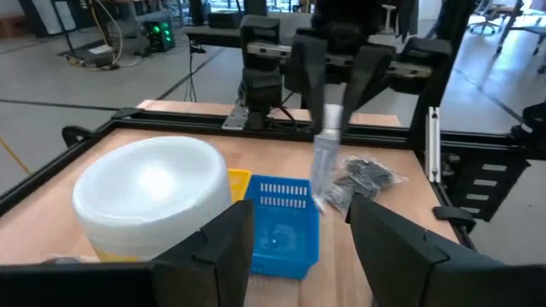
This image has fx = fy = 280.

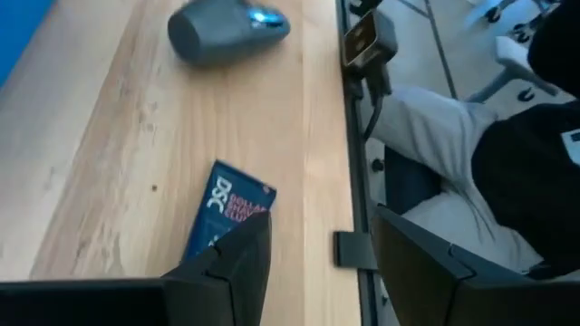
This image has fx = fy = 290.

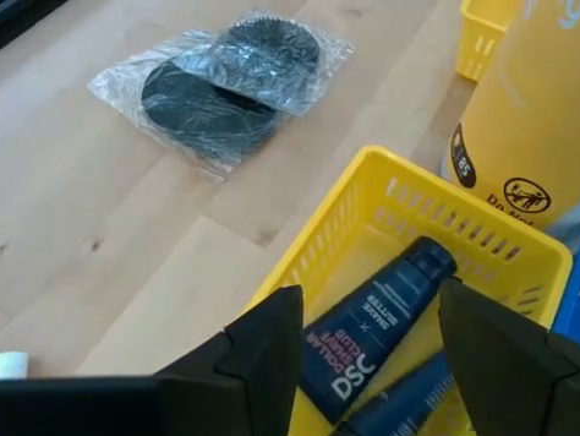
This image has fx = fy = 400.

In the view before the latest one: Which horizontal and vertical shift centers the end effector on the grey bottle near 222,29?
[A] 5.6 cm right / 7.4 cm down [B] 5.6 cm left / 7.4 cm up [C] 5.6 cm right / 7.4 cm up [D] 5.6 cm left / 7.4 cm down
[B] 5.6 cm left / 7.4 cm up
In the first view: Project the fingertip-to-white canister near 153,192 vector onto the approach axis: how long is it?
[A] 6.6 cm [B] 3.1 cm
[A] 6.6 cm
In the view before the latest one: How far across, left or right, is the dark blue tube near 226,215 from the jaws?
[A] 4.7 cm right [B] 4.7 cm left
[B] 4.7 cm left
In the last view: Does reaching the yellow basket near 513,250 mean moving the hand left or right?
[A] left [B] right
[B] right
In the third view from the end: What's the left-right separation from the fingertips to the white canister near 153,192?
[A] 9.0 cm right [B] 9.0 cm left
[B] 9.0 cm left
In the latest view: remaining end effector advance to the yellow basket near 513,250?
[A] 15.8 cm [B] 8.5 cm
[B] 8.5 cm
